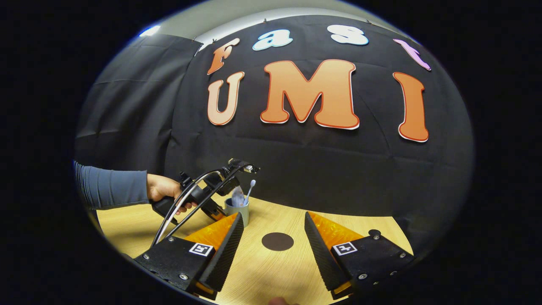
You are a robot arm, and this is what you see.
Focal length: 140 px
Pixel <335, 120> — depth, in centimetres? Around 39.2 centimetres
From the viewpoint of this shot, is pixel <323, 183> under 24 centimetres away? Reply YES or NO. NO
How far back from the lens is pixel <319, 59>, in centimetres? Around 35.8 centimetres
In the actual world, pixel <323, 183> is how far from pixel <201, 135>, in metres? Around 0.735 metres
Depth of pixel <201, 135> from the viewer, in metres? Around 0.750 metres
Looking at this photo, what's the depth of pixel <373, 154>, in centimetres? Around 35.8 centimetres
